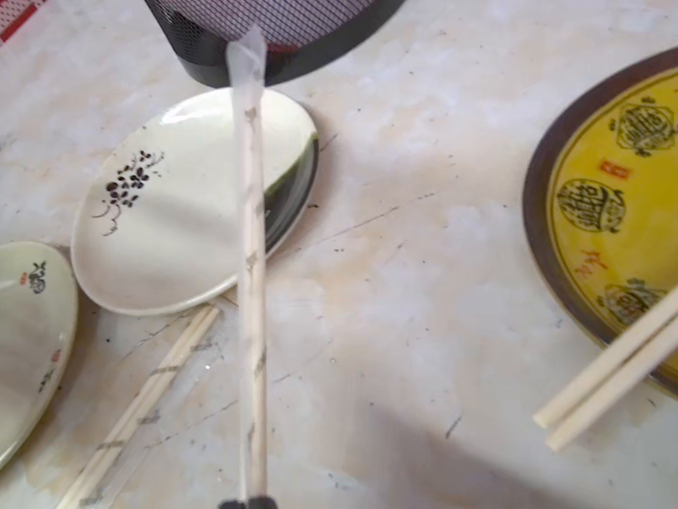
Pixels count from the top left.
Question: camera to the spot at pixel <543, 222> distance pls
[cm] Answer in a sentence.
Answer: Measured from the camera, the spot at pixel <543, 222> is 19.5 centimeters away.

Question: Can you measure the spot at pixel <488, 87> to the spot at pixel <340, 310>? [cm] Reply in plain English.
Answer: Straight-line distance, the spot at pixel <488, 87> to the spot at pixel <340, 310>: 13.9 centimeters.

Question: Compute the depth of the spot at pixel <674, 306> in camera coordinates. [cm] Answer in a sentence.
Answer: From the viewpoint of this photo, the spot at pixel <674, 306> is 16.6 centimeters away.

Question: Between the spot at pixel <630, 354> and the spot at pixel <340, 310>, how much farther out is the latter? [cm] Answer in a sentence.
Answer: How much farther the spot at pixel <340, 310> is than the spot at pixel <630, 354> from the camera: 4.1 centimeters.

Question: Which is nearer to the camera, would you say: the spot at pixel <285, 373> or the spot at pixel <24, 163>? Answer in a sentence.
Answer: Of the spot at pixel <285, 373> and the spot at pixel <24, 163>, nearest the camera position is the spot at pixel <285, 373>.

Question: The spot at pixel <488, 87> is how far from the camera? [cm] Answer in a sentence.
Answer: Judging by eye, the spot at pixel <488, 87> is 26.2 centimeters from the camera.

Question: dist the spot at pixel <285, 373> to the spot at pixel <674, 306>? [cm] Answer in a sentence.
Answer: From the spot at pixel <285, 373> to the spot at pixel <674, 306> it is 13.1 centimeters.

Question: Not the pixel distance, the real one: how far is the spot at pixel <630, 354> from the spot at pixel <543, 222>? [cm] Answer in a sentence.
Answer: The spot at pixel <630, 354> and the spot at pixel <543, 222> sit about 5.4 centimeters from each other.

